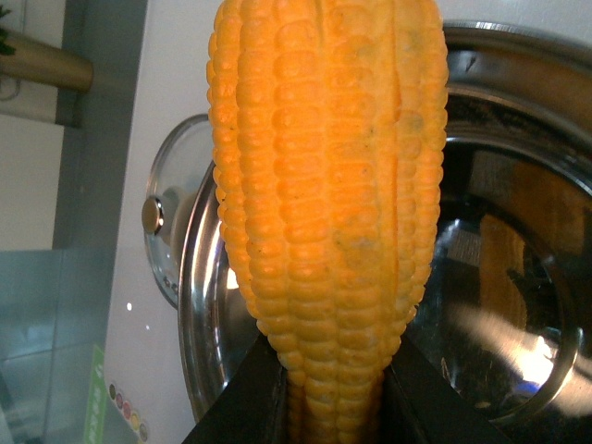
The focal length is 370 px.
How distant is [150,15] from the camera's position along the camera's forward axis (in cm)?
53.0

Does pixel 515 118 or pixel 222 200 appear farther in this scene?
pixel 515 118

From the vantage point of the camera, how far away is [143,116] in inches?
20.81

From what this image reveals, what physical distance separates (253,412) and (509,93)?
120mm

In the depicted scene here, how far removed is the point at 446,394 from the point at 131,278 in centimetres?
56.2

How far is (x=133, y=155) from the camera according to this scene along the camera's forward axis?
0.55 metres

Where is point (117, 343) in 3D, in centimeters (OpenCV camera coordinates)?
(-28.7, 18.9, 58.8)

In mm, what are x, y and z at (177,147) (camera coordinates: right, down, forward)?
(-152, -100, 468)

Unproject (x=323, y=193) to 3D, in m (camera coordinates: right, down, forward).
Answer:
(0.005, -0.006, 0.063)

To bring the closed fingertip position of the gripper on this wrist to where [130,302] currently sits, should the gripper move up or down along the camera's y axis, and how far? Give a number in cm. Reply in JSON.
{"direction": "down", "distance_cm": 9.4}

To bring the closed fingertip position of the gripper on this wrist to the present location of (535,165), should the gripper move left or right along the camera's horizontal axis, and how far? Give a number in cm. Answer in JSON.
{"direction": "right", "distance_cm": 9.3}

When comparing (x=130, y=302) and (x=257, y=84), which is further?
(x=130, y=302)

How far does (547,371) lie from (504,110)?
13.1cm

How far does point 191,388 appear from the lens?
219mm

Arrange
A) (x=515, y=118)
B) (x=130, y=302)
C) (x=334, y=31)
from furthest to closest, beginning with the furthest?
(x=130, y=302) → (x=515, y=118) → (x=334, y=31)

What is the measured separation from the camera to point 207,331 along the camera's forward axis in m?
0.22

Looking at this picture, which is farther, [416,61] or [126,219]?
[126,219]

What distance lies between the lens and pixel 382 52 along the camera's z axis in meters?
0.06

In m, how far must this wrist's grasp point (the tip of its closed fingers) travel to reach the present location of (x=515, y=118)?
0.10

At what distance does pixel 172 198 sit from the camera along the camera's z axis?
15.75 inches

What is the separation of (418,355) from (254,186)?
0.152 ft

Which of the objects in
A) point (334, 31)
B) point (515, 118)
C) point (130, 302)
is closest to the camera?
point (334, 31)

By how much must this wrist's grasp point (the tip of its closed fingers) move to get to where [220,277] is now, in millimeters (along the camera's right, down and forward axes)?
(-52, 8, 117)

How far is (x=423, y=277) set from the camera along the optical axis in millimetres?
74

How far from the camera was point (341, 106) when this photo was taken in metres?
0.06

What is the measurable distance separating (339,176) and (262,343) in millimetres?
38
